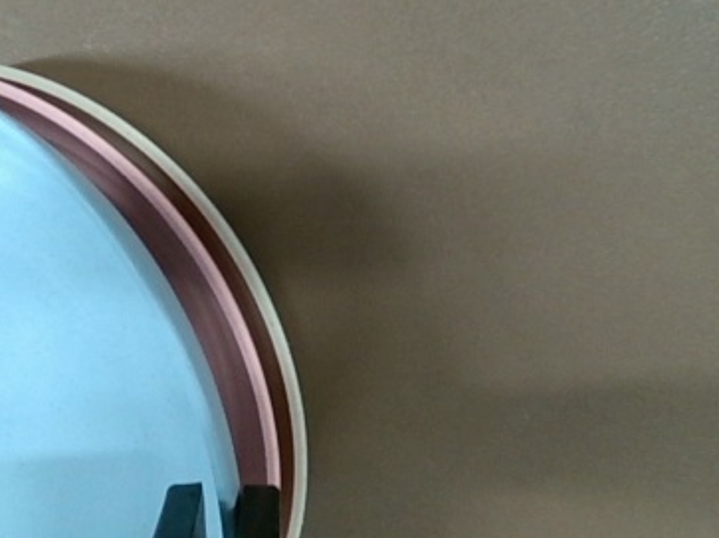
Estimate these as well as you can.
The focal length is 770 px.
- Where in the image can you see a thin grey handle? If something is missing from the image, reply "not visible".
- not visible
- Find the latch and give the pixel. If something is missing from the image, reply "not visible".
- not visible
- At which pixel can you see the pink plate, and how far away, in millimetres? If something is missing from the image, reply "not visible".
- (197,295), 163mm
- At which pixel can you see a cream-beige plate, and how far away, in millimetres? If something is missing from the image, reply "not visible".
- (270,337), 181mm
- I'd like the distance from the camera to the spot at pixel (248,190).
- 197mm
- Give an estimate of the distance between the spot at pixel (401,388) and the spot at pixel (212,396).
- 64mm
